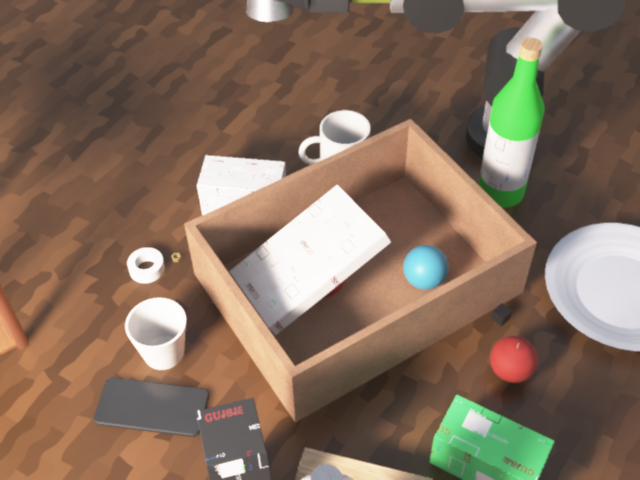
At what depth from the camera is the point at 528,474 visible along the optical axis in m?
1.069

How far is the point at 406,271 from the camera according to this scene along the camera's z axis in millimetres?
1306

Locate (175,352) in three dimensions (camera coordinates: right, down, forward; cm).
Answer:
(-20.1, 15.6, 122.8)

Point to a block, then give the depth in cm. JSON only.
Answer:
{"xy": [501, 314], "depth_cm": 128.2}

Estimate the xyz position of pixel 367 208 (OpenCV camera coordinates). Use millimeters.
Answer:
(77, -51, 1438)

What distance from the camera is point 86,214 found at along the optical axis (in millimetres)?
1443

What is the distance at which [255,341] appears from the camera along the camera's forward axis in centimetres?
119.8

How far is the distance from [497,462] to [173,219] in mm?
652

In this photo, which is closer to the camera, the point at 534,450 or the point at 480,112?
the point at 534,450

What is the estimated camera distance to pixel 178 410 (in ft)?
3.956

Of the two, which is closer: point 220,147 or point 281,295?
point 281,295

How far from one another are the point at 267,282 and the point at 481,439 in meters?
0.373

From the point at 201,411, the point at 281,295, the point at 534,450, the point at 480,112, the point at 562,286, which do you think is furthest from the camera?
the point at 480,112

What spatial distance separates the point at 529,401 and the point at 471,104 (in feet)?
1.973

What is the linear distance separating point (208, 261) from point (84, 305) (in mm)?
228

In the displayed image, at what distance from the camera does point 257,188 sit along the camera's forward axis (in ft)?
4.479

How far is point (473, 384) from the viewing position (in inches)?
48.55

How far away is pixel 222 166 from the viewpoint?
4.581 feet

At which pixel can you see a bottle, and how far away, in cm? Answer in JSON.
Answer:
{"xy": [514, 130], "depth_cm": 130.6}
